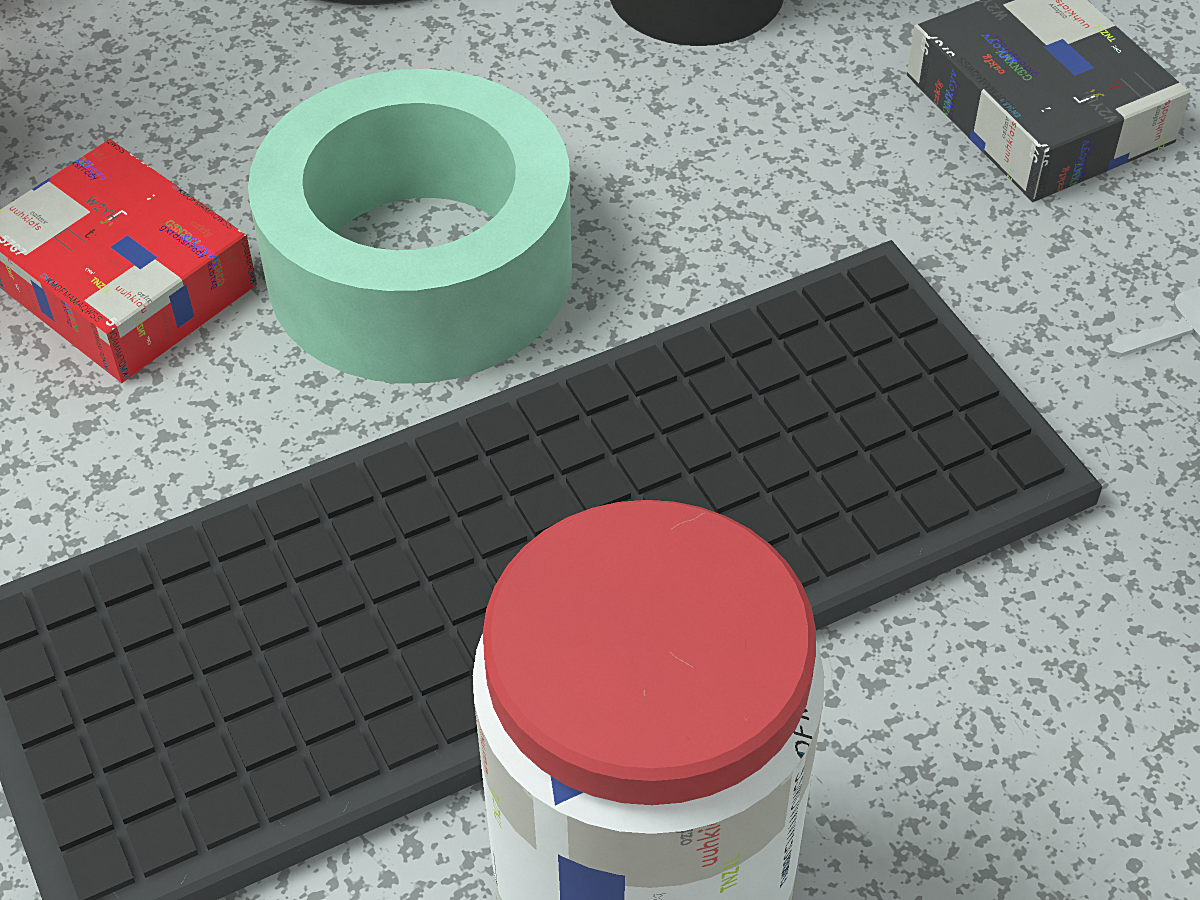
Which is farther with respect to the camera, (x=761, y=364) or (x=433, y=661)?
(x=761, y=364)

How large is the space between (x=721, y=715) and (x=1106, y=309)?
340 mm

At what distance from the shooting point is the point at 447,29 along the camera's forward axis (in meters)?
0.806

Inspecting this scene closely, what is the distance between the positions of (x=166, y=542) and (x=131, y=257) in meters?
0.122

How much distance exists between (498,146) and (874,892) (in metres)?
0.303

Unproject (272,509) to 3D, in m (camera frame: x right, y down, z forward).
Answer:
(-0.107, 0.020, 0.627)

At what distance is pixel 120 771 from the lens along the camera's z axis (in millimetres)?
567

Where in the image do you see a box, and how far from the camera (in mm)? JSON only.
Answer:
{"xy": [1046, 89], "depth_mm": 738}

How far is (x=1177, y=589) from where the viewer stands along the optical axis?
625 mm

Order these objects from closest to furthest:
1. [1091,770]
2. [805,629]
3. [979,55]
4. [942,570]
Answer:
1. [805,629]
2. [1091,770]
3. [942,570]
4. [979,55]

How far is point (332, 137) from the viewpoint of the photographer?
699mm

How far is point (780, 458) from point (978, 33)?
0.740 ft

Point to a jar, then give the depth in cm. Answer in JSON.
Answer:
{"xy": [647, 710], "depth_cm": 42.5}

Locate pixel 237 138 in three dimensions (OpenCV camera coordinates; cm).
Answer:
(-14.5, -12.4, 76.5)

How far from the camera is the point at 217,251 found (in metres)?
0.686

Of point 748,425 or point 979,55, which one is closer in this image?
point 748,425

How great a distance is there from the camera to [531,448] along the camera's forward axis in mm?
642

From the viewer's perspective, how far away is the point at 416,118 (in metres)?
0.711

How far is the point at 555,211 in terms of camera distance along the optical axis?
669 mm
